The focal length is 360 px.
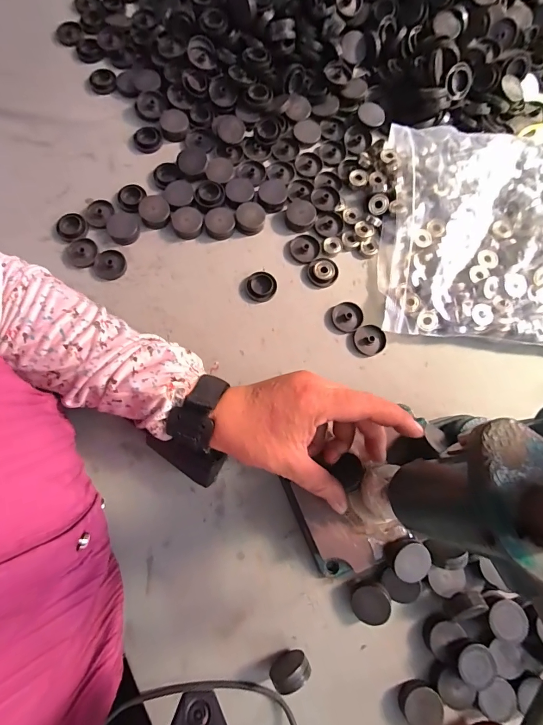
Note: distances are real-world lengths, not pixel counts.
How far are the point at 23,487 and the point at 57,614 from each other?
3.34 inches

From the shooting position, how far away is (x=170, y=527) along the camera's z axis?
0.33 m

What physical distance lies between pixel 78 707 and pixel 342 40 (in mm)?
687

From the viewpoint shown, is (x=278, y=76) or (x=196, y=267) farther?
(x=278, y=76)

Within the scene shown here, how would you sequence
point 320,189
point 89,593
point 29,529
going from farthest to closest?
point 320,189
point 89,593
point 29,529

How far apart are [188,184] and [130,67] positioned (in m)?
0.19

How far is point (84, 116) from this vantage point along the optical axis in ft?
1.42

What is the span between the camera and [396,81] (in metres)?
0.46

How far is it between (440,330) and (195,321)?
0.848 feet

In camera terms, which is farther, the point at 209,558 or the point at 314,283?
the point at 314,283

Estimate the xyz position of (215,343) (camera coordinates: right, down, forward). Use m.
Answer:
(-0.060, -0.020, 0.381)

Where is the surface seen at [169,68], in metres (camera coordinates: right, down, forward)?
(-0.124, -0.352, 0.443)

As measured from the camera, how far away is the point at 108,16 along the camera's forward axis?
46.6cm

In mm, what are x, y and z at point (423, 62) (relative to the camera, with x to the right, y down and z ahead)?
(171, -341, 441)

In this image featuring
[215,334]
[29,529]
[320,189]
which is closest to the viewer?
[29,529]

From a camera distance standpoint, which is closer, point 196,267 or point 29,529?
point 29,529

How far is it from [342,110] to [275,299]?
0.26m

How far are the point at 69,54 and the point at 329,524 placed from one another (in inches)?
24.53

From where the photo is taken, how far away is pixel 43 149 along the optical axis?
418 millimetres

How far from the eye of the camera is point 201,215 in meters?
0.40

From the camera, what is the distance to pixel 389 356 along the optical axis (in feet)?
1.28

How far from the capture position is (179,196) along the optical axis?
40.7 cm

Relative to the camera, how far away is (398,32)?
45.8 cm
